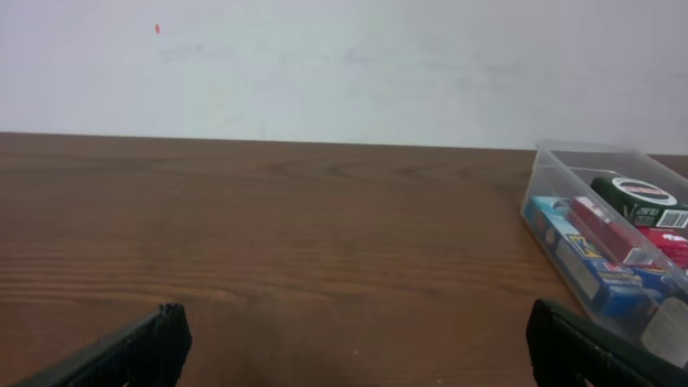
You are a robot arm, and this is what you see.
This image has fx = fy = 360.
Work out how far the white wall at (x=324, y=60) is from the camera's viewpoint. In centimeters, please.
55.9
Quick sanity check: the spot at (x=465, y=54) more than 130 cm out from the camera?
No.
How far off is the spot at (x=638, y=275) from whoever took this picture? In centimeters, please.
30.9
How long would a straight line from the spot at (x=42, y=54) to the white wall at (x=324, y=60) be? In centimeters, please.
41.8
Any idea how far the spot at (x=57, y=192) is from the spot at (x=568, y=22)? In centimeters, please.
76.5
Is the spot at (x=558, y=97) more than 100 cm from where the picture was taken?
No.
camera to the spot at (x=57, y=192) distance pls
In centimeters, please.
44.0
